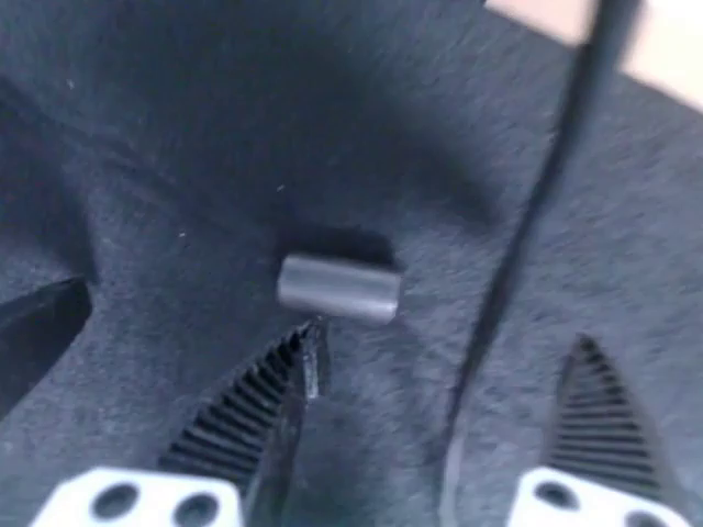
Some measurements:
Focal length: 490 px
- Say whether the loose dark grey sleeve near <337, 289> is located less than 90 millimetres from the camera that shot this.
- no
- What's the z-distance of the spot at <450, 336> from the camera?
- 168 millimetres
- What's the camera depth reading for the spot at <105, 73>?
- 167 millimetres
- Looking at this photo, what's the depth of the spot at <242, 96>?
- 165 millimetres
- Tell me how far into the scene the spot at <505, 418> sits, measured from the camera.
- 169 millimetres
- What is the direct line distance between the loose dark grey sleeve near <337, 289> and the spot at <450, 336>?
- 43 millimetres
